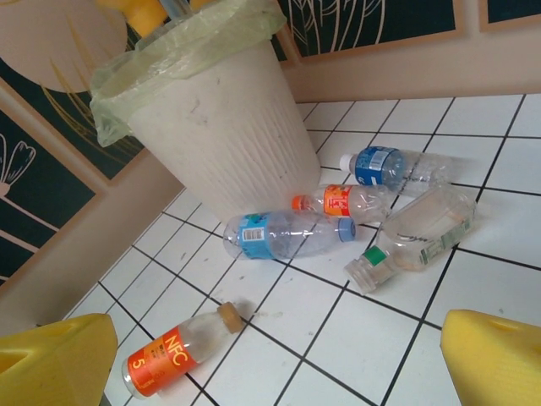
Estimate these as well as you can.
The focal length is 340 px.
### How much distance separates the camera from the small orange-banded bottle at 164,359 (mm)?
411 millimeters

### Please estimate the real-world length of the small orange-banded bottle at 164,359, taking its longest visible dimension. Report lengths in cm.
15.9 centimeters

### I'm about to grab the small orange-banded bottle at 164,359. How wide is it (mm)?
55 millimeters

